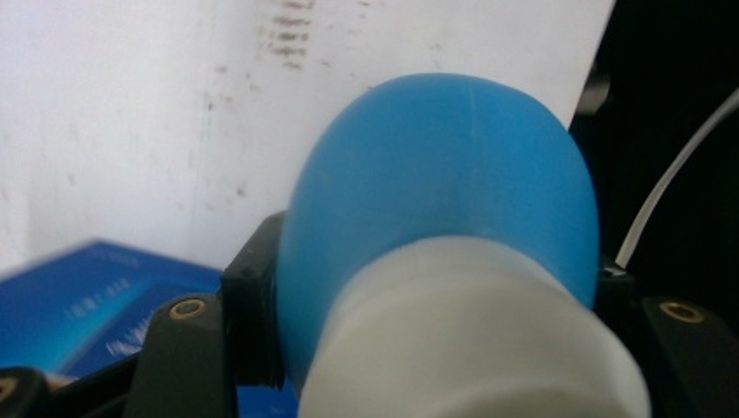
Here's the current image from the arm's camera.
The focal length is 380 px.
What's the distance to the blue box at pixel (88,302) from the camera position? Report lengths in inches. Write numbers in words.
Ten inches.
What's the distance to the surface at (128,40) from the camera position? Report lengths in inches. Write numbers in words.
Twelve inches.
What's the distance to the surface at (171,195) from the camera position? Report lengths in inches. Write numbers in words.
Thirteen inches.
